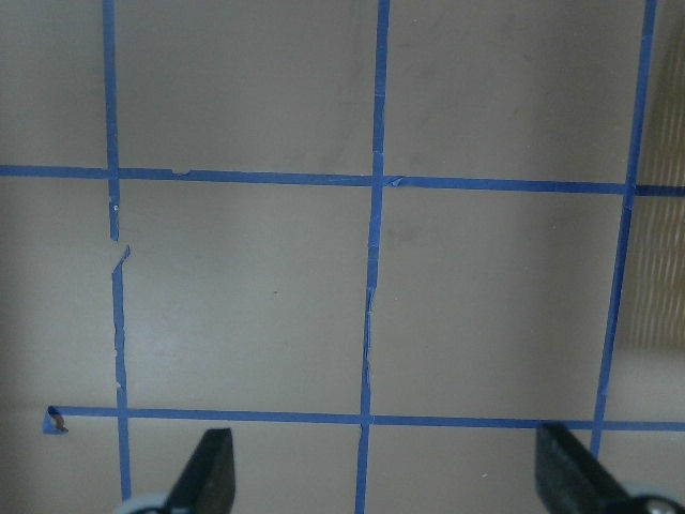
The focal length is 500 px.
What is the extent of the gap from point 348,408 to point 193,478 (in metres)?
0.405

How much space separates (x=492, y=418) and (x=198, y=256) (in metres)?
0.336

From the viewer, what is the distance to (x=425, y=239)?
476mm

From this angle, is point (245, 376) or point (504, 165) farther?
point (245, 376)

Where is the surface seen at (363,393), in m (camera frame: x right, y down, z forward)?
(0.019, 0.138, 0.503)

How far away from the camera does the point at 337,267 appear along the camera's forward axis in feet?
1.575

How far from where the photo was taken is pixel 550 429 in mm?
138

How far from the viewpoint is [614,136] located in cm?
46.0

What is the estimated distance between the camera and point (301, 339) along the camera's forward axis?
0.493 metres

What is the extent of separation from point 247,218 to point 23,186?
21.2 centimetres

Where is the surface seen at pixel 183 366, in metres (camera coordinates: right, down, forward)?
(-0.161, 0.109, 0.497)

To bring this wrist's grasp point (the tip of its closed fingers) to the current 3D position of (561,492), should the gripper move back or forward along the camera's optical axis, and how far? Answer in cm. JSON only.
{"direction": "back", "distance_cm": 3.2}

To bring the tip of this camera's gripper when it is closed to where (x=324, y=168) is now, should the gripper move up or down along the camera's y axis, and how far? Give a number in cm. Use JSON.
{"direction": "up", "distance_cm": 14.0}

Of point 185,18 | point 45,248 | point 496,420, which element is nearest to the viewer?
point 185,18

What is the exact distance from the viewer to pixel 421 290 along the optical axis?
485mm

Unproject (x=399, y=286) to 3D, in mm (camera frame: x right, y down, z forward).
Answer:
(53, 29, 484)

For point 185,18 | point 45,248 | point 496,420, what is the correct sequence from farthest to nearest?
point 496,420 > point 45,248 > point 185,18

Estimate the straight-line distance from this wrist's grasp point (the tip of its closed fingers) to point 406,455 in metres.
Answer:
0.388

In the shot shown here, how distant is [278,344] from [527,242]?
261 mm

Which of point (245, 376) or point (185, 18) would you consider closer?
point (185, 18)

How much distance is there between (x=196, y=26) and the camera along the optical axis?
17.34 inches

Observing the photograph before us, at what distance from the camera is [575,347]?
496mm

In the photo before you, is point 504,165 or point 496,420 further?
point 496,420

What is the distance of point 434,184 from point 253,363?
249 millimetres

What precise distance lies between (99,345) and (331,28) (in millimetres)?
375

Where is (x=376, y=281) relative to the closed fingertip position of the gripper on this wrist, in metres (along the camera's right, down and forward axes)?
(0.019, -0.034, 0.323)

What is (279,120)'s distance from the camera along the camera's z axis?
456 mm
